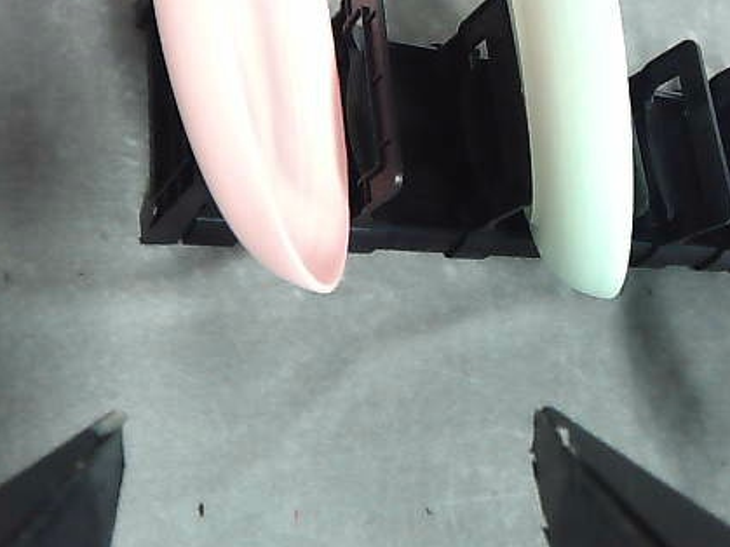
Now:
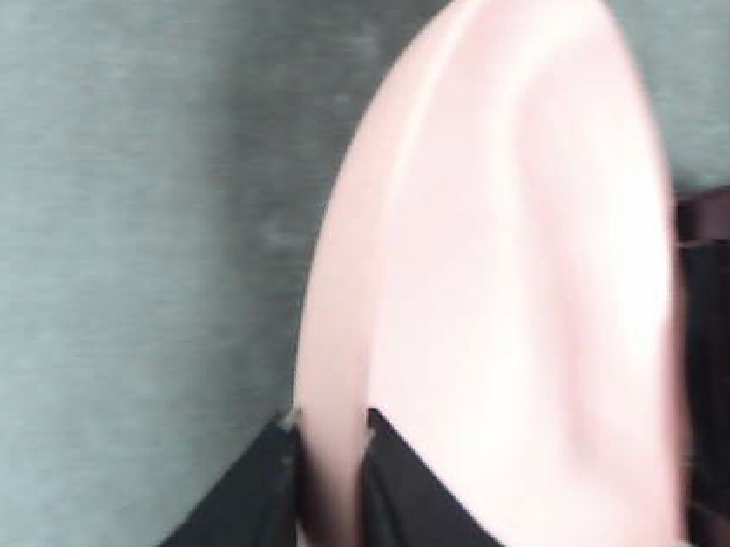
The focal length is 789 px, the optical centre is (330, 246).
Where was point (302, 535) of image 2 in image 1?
on the gripper
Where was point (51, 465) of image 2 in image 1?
out of view
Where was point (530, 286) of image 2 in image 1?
out of view
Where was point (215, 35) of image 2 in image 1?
out of view
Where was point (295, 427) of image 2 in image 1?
on the gripper
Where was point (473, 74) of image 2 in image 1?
out of view
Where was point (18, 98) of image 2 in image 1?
out of view
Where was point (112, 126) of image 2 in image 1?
out of view
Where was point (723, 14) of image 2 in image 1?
out of view
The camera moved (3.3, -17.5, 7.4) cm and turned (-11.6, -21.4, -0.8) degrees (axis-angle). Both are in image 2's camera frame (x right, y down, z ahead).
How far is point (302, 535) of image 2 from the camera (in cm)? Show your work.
Match in image 1: it moves with the camera, so can't triangulate
Depth ≈ 11.1 cm
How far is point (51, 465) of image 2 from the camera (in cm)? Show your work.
Match in image 1: out of view, so can't triangulate
Depth ≈ 26.8 cm
